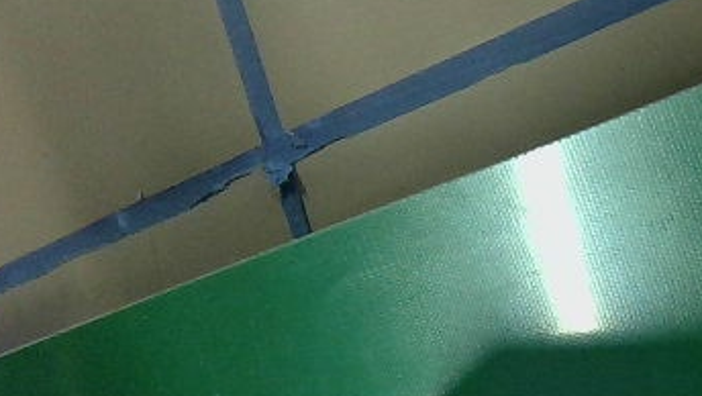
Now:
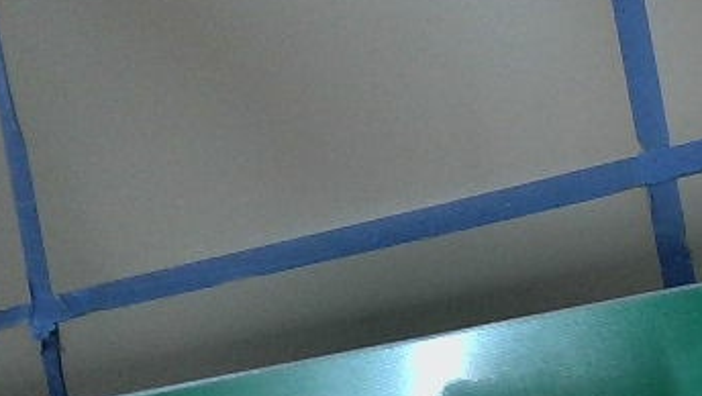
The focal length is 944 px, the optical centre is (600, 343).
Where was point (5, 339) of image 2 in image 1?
[239, 192]
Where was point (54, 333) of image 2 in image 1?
[292, 175]
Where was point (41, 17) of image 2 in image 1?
out of view
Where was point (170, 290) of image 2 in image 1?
[419, 101]
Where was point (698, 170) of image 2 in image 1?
out of view
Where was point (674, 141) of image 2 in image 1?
out of view
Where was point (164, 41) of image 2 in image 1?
out of view
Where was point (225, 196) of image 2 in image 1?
out of view
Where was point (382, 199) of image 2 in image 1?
out of view
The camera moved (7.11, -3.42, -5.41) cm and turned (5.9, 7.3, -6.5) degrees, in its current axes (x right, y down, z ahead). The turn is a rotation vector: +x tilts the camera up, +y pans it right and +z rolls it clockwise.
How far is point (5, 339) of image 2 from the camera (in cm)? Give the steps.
In image 1: (239, 192)
Lens distortion: small
Corrected for the turn = (239, 192) rotated by (-5.9, -7.3, 6.5) degrees = (115, 236)
Shift in x = 115 - 5 = 110 px
Pixels from centre = 115 - 600 = -485 px
Depth = (focal length * move right - pixels from centre * move ahead) / shift = (944 * 7.11 - (-485) * (-5.41)) / 110 = (6711.84 - 2623.85) / 110 = 4087.99 / 110 = 37.2 cm
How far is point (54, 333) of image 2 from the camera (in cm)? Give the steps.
In image 1: (292, 175)
Lens distortion: small
Corrected for the turn = (292, 175) rotated by (-5.9, -7.3, 6.5) degrees = (175, 226)
Shift in x = 175 - 54 = 121 px
Pixels from centre = 175 - 600 = -425 px
Depth = (focal length * move right - pixels from centre * move ahead) / shift = (944 * 7.11 - (-425) * (-5.41)) / 121 = (6711.84 - 2299.25) / 121 = 4412.59 / 121 = 36.5 cm
